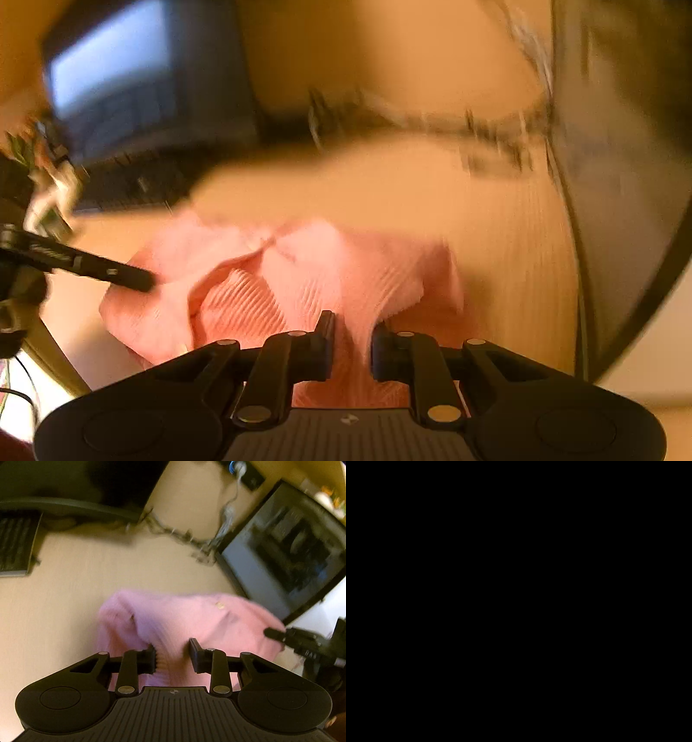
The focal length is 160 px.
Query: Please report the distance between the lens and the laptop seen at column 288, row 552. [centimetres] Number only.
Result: 36.9
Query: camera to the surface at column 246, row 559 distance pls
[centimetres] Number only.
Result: 48.1
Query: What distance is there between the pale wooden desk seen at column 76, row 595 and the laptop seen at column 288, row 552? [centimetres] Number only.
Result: 51.8
